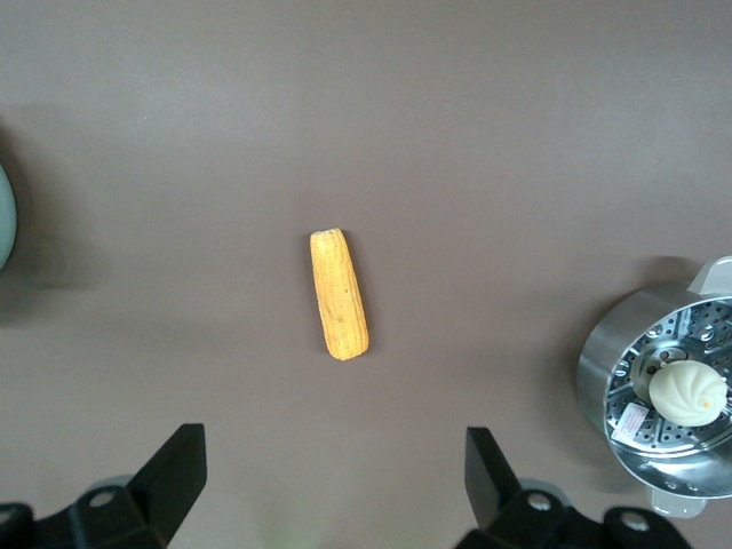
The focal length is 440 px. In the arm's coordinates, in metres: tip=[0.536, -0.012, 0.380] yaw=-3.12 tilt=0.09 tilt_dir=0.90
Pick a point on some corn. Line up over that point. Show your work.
Corn: at (336, 286)
Going straight down, the gripper lands at: (375, 266)
Offset right in the picture ≈ -0.042 m
Offset up in the picture ≈ -0.015 m
Picture right, in the arm's axes = (cos(yaw), sin(yaw)) = (cos(-3.12), sin(-3.12)) = (-1.000, -0.022)
Picture up, in the arm's axes = (-sin(yaw), cos(yaw)) = (0.022, -1.000)
Move = offset right * picture right + offset up * picture up = -0.042 * (-1.000, -0.022) + (-0.015) * (0.022, -1.000) = (0.042, 0.016) m
New position = tip + move = (0.536, -0.012) + (0.042, 0.016) = (0.578, 0.004) m
Length of the move = sqrt(0.042^2 + 0.016^2) = 0.045 m
Lined up to begin with (within 0.02 m)? 0.045 >= 0.02, so no
